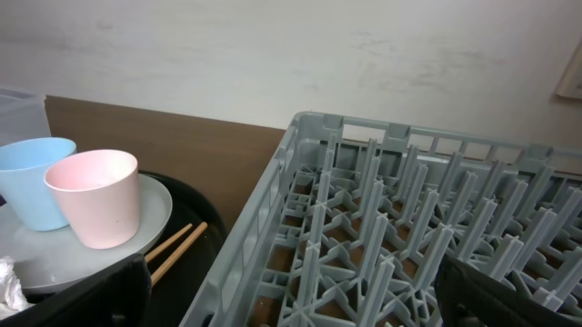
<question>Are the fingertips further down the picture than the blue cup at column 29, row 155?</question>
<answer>Yes.</answer>
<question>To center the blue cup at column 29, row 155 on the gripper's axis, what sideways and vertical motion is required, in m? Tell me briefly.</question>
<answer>Move 0.289 m left and 0.056 m down.</answer>
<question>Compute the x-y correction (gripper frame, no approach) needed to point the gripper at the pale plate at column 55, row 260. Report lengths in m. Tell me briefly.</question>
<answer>Shift 0.235 m left and 0.140 m down.</answer>
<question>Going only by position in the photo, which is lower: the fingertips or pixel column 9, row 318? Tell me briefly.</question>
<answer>In the photo, pixel column 9, row 318 appears lower than the fingertips.</answer>
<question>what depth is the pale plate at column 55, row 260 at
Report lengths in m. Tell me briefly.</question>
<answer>Looks like 0.294 m.</answer>
